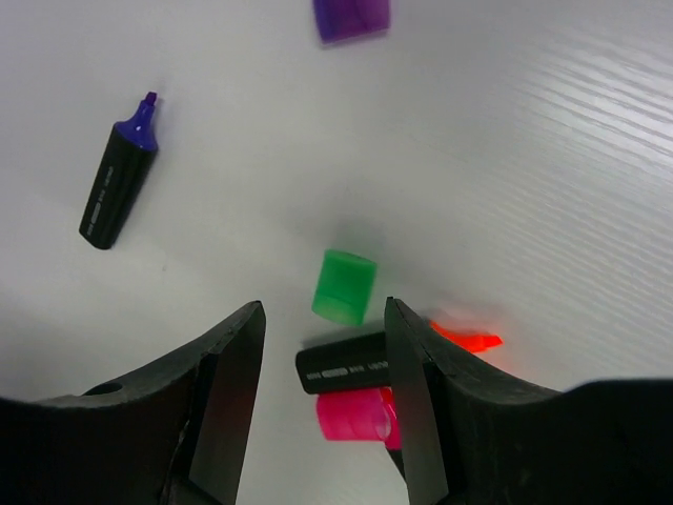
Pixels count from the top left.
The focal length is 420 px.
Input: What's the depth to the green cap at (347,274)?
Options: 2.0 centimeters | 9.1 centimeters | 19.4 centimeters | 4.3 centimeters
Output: 19.4 centimeters
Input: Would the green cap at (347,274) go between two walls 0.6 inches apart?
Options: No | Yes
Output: No
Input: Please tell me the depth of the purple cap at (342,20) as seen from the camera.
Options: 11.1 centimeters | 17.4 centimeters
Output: 17.4 centimeters
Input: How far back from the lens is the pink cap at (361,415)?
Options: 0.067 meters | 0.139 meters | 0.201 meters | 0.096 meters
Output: 0.201 meters
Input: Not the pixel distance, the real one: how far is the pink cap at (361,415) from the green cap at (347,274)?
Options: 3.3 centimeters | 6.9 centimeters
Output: 6.9 centimeters
